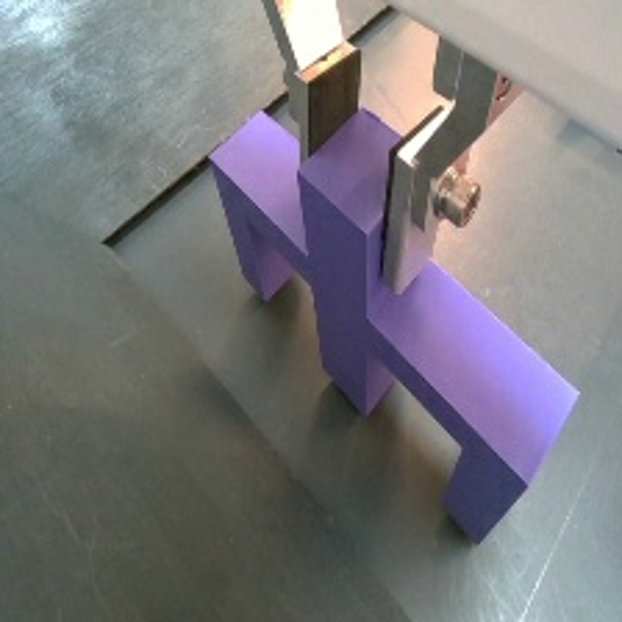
**the small silver screw located at (456, 198), width**
1.2 centimetres.

**How far away does the small silver screw located at (456, 198) sit from the point where this was shot?
a. 8.2 centimetres
b. 5.7 centimetres
c. 11.7 centimetres
d. 4.0 centimetres**
c.

